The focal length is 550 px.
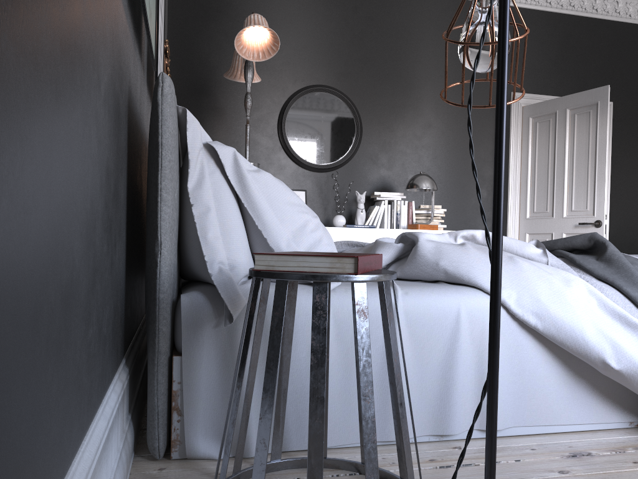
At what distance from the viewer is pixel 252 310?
1.42 m

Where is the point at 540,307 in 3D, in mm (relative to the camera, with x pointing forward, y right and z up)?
(2113, 847, -219)

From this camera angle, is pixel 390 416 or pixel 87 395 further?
pixel 390 416

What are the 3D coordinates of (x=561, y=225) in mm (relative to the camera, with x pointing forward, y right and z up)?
(5995, 2627, 272)

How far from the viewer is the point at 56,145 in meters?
0.85

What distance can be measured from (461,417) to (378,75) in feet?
15.4

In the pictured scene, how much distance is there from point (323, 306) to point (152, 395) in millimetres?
830

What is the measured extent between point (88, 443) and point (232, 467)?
74cm

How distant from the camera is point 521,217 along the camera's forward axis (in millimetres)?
6462

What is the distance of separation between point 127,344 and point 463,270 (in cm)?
132

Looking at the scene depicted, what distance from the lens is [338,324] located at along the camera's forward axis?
198cm

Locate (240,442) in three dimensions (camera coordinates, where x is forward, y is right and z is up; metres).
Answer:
(1.67, -0.24, -0.58)

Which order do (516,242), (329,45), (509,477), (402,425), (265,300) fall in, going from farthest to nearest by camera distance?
(329,45)
(516,242)
(509,477)
(265,300)
(402,425)

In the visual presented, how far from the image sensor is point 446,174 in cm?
626

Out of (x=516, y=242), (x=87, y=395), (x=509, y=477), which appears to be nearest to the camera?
(x=87, y=395)

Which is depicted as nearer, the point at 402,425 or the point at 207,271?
the point at 402,425

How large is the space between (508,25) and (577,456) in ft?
5.92

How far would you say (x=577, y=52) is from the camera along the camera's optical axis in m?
6.63

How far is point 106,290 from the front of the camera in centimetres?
146

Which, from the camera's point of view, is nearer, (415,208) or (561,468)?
(561,468)

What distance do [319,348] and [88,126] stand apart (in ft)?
2.30

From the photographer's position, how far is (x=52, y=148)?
83cm

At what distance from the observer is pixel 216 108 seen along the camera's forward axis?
5633mm
